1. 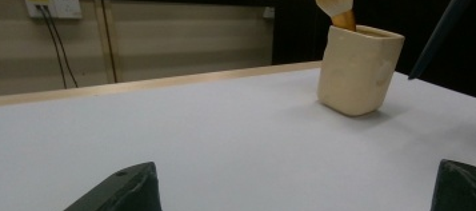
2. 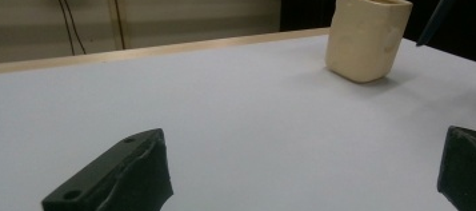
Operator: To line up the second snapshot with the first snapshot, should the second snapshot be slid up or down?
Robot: Down
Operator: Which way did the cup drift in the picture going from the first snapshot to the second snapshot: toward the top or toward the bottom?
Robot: Toward the top
